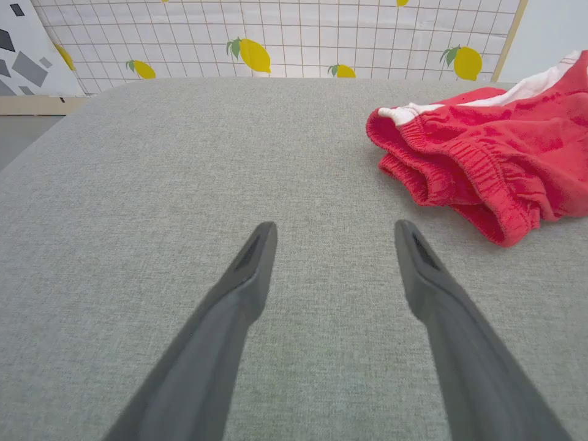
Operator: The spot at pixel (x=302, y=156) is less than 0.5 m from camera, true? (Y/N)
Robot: Y.
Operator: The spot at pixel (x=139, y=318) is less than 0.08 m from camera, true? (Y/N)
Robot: N.
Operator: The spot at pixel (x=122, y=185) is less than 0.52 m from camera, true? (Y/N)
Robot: Y.
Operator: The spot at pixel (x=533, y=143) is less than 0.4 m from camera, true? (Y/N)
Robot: Y.
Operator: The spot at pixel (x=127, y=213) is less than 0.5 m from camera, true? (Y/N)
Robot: Y.
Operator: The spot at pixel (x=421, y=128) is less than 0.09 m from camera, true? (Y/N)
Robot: N.
